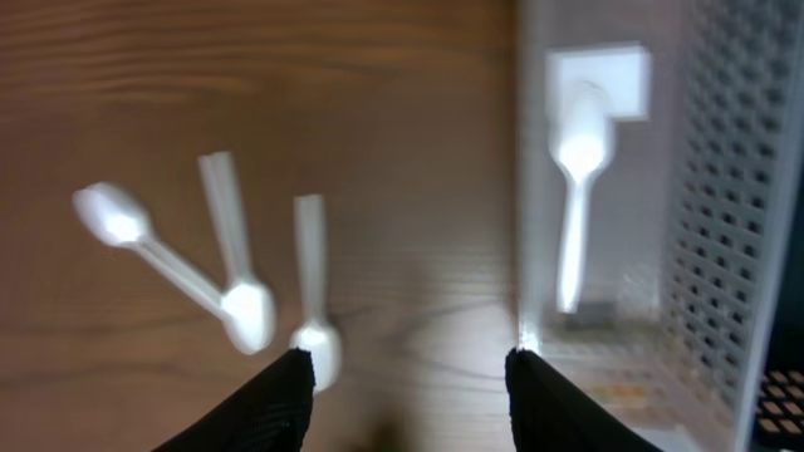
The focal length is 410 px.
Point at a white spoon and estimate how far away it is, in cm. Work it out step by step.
Pixel: (113, 215)
Edge pixels: (83, 189), (227, 320)
Apparent span = sqrt((227 - 83)^2 + (320 - 189)^2) = 195 px
True span ≈ 16.5 cm
Depth = focal length * true span / apparent span = 410 * 16.5 / 195 = 34.7 cm
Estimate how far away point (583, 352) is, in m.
0.33
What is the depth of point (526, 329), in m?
0.33
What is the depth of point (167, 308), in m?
0.36
